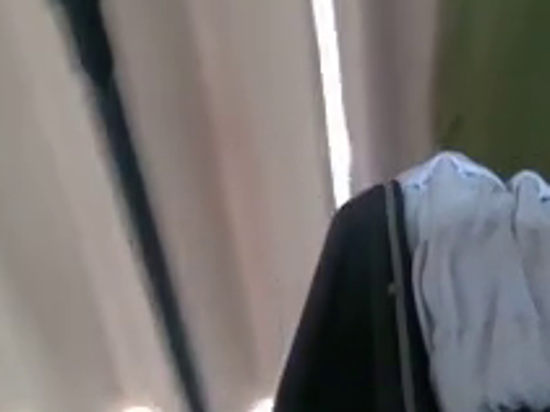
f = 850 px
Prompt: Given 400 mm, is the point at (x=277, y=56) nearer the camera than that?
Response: No.

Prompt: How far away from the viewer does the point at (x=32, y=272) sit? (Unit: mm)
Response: The camera is 1003 mm from the point at (x=32, y=272).

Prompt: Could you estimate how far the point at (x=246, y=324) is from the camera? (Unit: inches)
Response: It's 42.8 in away.

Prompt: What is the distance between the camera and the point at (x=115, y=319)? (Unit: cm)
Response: 108.8 cm, roughly.

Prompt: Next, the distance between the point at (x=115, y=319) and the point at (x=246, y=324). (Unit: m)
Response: They're about 0.162 m apart.

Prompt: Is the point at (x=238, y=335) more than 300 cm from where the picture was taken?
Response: No.

